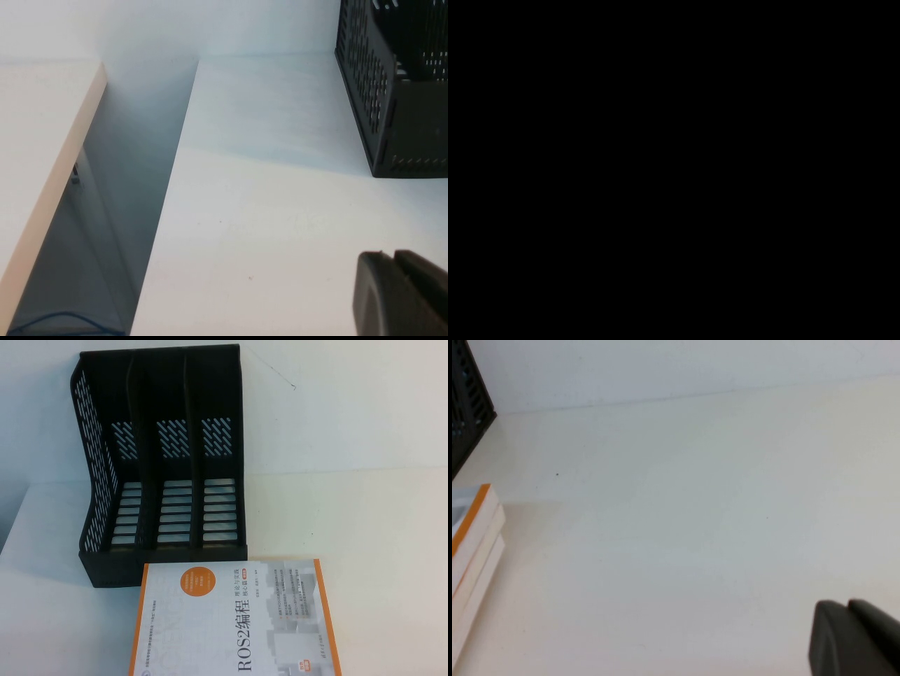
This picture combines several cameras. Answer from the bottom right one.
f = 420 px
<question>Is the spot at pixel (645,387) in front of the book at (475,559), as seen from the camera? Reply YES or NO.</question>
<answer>NO.</answer>
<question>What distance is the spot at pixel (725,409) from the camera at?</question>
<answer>It's 55.1cm away.</answer>
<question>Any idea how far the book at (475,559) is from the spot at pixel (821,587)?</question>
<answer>The distance is about 25.8cm.</answer>
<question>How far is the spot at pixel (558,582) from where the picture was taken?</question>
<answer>35.0cm.</answer>
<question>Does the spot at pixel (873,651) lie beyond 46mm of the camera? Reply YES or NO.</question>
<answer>YES.</answer>
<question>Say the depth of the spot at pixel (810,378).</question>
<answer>Around 57.3cm.</answer>
